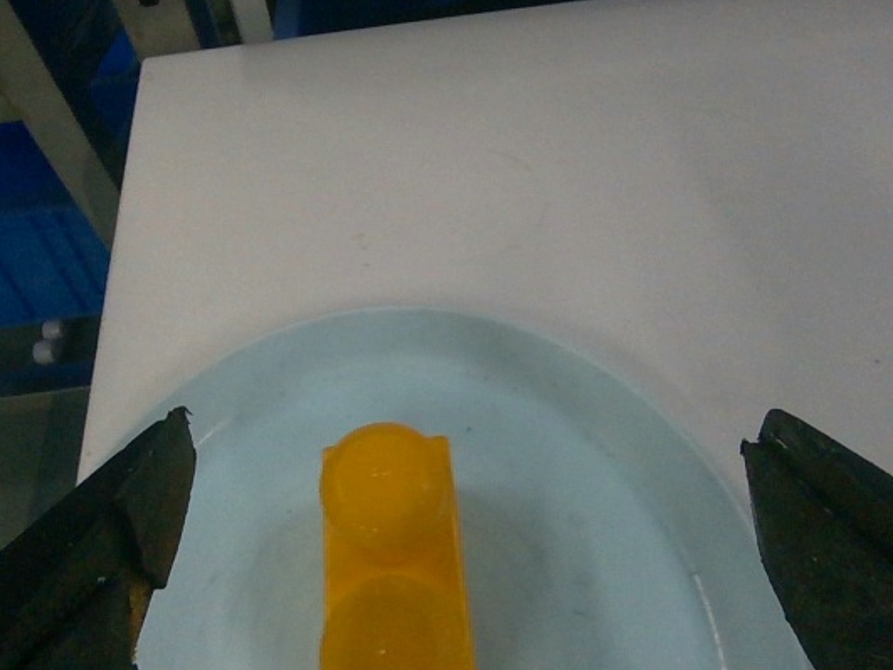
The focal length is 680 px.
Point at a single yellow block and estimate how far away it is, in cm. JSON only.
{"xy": [391, 556], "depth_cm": 13.5}
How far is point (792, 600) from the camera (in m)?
0.088
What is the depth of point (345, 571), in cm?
13.4
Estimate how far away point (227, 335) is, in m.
0.235
